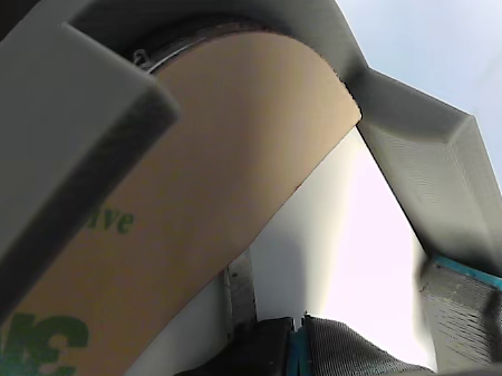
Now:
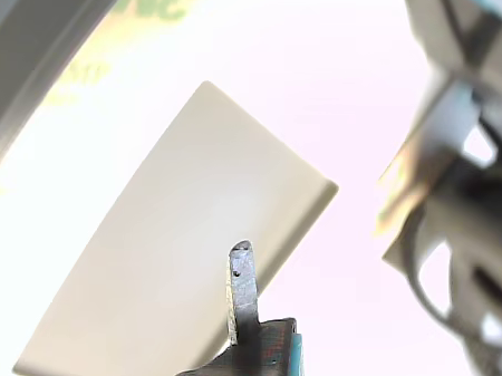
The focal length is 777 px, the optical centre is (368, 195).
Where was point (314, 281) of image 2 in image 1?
out of view
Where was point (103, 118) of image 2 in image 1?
out of view
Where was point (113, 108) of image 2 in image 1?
out of view
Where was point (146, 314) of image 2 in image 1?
out of view
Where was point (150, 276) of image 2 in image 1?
out of view
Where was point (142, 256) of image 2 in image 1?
out of view
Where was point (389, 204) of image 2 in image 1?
out of view
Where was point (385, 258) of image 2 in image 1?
out of view
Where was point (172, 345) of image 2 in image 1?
out of view
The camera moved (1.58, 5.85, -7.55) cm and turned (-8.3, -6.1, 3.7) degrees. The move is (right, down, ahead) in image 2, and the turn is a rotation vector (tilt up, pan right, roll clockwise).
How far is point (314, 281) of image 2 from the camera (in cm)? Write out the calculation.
In image 1: out of view, so can't triangulate
Estimated depth ≈ 27.7 cm
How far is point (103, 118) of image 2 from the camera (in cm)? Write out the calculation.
In image 1: out of view, so can't triangulate
Estimated depth ≈ 17.7 cm
